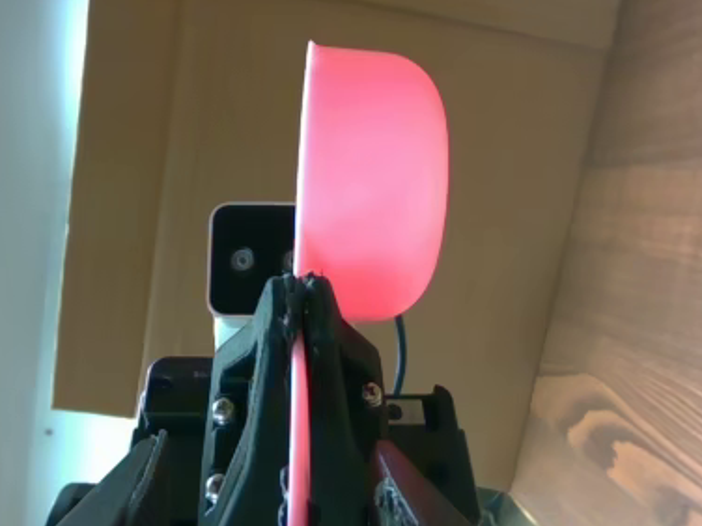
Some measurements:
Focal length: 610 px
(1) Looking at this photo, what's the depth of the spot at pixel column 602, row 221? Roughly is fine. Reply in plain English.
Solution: The camera is separated from the spot at pixel column 602, row 221 by 866mm.
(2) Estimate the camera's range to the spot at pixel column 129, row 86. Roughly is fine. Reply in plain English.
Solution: The spot at pixel column 129, row 86 is at a depth of 847mm.
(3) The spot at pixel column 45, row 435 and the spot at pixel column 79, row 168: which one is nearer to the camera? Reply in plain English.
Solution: Comparing the spot at pixel column 45, row 435 with the spot at pixel column 79, row 168, the nearer to the camera is the spot at pixel column 79, row 168.
